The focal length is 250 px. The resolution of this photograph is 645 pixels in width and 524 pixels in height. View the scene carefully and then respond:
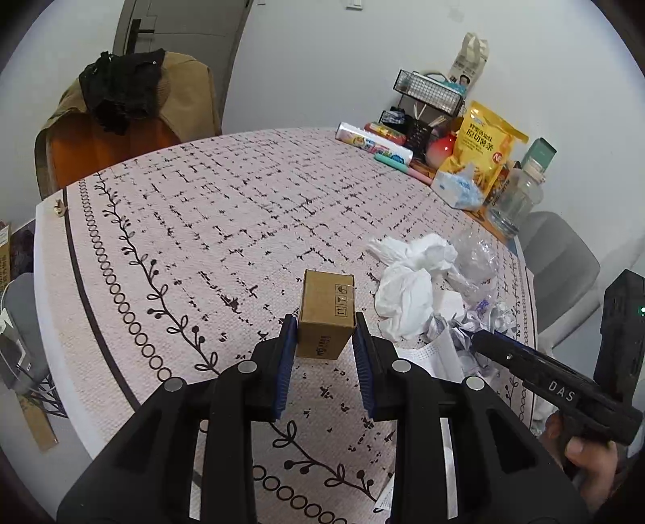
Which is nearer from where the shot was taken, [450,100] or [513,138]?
[513,138]

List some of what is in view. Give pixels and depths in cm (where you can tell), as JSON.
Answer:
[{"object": "box", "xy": [327, 323], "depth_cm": 10.9}, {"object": "chair", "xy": [121, 133]}, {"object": "snack bag", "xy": [480, 149], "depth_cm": 57.8}, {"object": "table", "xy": [202, 226], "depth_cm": 23.4}]

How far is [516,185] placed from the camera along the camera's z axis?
1.588 ft

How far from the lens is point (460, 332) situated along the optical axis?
18.8 centimetres

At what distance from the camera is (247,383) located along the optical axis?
0.229 feet

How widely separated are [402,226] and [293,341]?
0.300 m

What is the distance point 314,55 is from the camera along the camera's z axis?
38.84 inches

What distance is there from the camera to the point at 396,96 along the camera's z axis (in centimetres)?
89.3

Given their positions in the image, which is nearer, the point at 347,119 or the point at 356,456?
the point at 356,456

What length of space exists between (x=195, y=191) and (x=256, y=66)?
59.18 inches

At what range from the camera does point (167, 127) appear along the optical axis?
1.547 feet

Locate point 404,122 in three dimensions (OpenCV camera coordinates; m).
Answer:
(0.320, -0.525, 0.817)

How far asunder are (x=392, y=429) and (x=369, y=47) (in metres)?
1.314

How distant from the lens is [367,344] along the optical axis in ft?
0.304

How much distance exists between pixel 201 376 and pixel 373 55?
4.198ft

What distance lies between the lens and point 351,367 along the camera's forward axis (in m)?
0.179

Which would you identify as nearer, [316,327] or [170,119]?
[316,327]

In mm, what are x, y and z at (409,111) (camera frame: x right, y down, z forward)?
(350, -587, 824)
